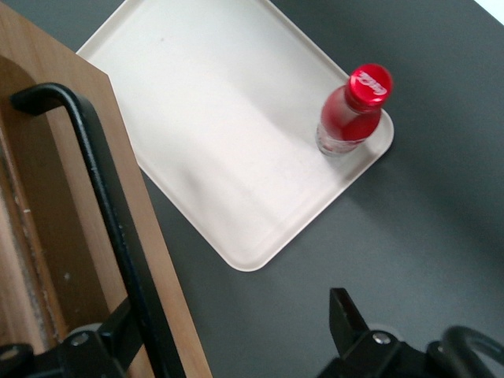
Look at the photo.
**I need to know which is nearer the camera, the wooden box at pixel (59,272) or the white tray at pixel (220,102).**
The wooden box is closest.

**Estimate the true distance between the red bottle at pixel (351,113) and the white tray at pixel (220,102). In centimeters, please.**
Close to 21.5 centimeters.

